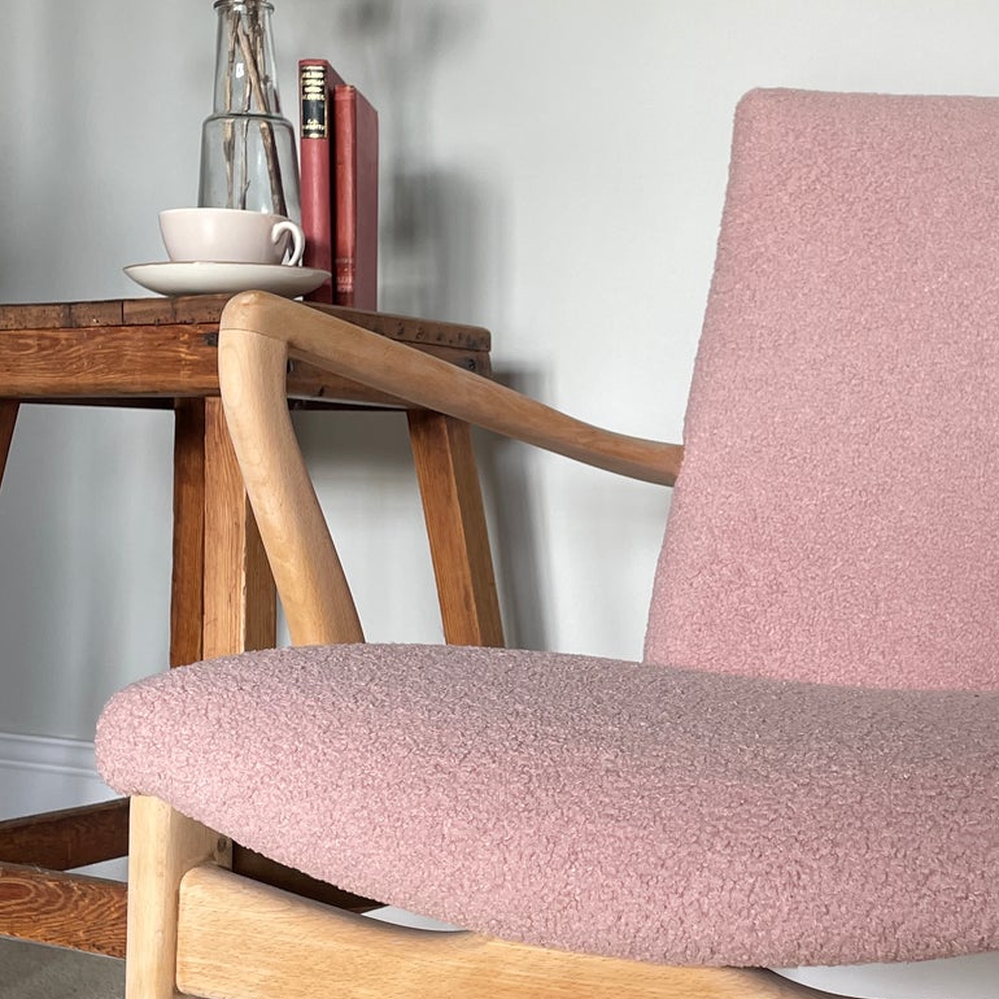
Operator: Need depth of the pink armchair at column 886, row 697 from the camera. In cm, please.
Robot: 132.1 centimeters
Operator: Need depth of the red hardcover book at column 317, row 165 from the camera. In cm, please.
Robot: 194.6 centimeters
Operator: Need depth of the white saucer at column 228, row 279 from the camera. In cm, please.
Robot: 178.2 centimeters
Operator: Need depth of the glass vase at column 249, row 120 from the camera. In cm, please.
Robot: 188.9 centimeters
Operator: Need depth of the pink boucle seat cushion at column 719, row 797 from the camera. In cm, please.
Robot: 112.1 centimeters
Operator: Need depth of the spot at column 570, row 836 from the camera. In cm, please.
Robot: 113.8 centimeters
